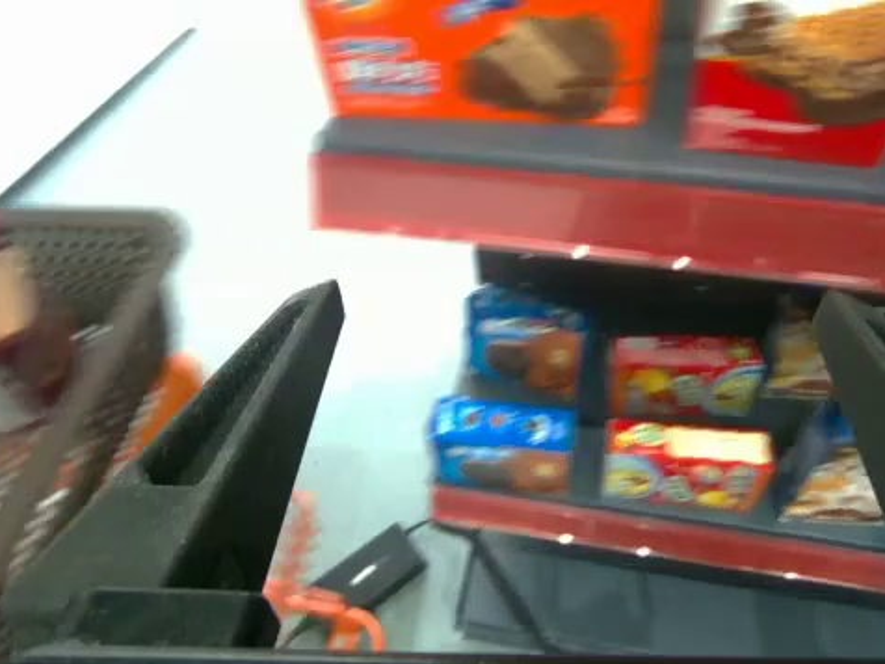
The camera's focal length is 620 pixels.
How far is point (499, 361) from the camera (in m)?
0.660
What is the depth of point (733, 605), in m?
0.892
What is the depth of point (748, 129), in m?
0.301
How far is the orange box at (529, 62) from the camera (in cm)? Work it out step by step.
Real size ≈ 17.2 cm
Edges: (318, 62), (653, 62)
Size in the image = 653 - 318 = 335 px
Depth = focal length × real size / size in the image = 620 × 17.2 / 335 = 31.8 cm
